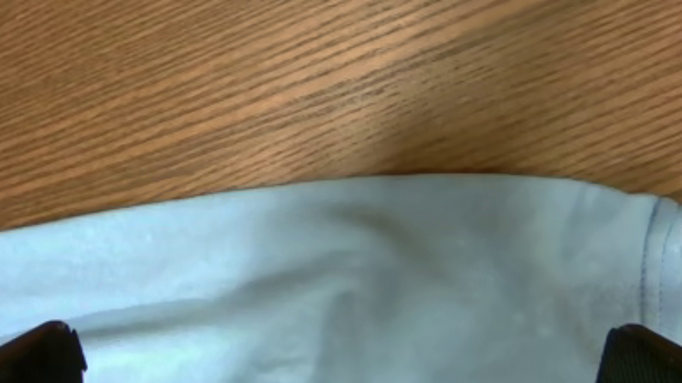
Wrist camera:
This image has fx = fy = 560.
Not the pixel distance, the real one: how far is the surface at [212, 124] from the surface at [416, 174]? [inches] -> The vector from the surface at [212, 124] to the surface at [416, 174] has a length of 3.4 inches.
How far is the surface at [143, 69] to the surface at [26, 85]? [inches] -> The direct distance between the surface at [143, 69] and the surface at [26, 85] works out to 2.2 inches.
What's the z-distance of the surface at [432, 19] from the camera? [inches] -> The camera is separated from the surface at [432, 19] by 8.4 inches.
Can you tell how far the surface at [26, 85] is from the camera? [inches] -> The surface at [26, 85] sits 9.4 inches from the camera.
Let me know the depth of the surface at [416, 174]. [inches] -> The surface at [416, 174] is at a depth of 8.8 inches.
